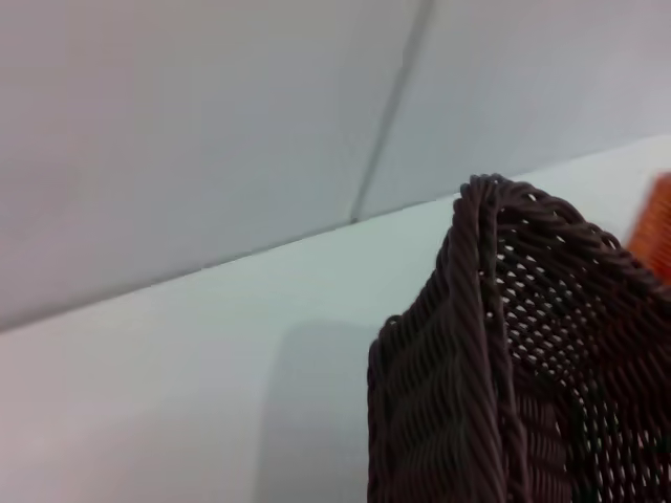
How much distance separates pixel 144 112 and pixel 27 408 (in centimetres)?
18.5

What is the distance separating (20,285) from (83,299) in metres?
0.048

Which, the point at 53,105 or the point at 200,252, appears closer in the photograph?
the point at 53,105

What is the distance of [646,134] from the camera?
2.585ft

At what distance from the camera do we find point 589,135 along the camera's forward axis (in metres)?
0.701

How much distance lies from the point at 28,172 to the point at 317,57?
0.176m

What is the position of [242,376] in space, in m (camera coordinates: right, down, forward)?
(-0.057, 0.082, 0.425)

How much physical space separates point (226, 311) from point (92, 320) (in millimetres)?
89

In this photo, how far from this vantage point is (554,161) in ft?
2.281

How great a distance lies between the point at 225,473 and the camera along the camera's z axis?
14.87 inches

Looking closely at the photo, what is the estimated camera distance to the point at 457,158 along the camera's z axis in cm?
57.7

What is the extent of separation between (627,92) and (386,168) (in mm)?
320

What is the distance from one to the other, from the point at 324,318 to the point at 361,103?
0.518 feet

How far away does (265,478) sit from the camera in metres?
0.380

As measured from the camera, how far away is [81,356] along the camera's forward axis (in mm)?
411

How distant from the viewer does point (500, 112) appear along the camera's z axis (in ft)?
1.843

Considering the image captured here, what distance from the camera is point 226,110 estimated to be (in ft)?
1.243

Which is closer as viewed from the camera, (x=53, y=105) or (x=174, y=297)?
(x=53, y=105)

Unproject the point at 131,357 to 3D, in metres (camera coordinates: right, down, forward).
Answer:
(-0.128, 0.068, 0.418)

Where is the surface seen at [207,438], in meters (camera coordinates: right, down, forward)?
(-0.074, 0.112, 0.390)
